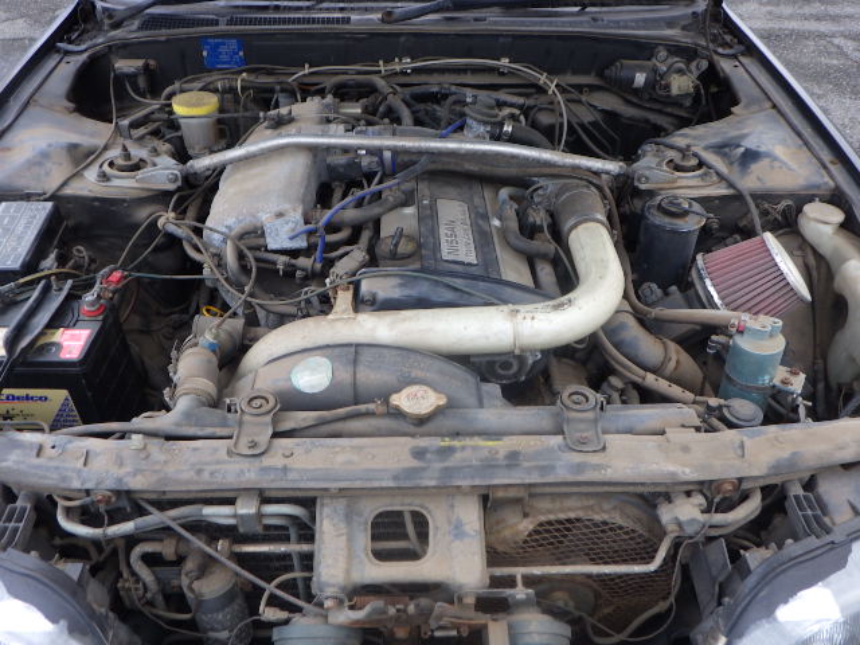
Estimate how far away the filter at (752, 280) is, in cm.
112.0
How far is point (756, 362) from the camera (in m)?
0.973
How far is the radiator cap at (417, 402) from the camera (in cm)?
89.5
